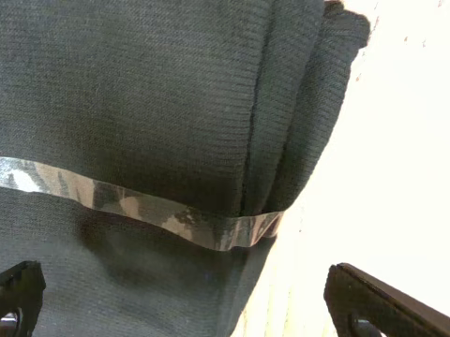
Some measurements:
For the fingers to line up with the garment seen at <156, 95>, the hand should shift 0.008 meters to the left.
Only counting the approach direction, the garment seen at <156, 95> is forward of the fingertip plane by 0.018 meters.
In the wrist camera frame, the gripper points at the garment seen at <156, 95> by going up.
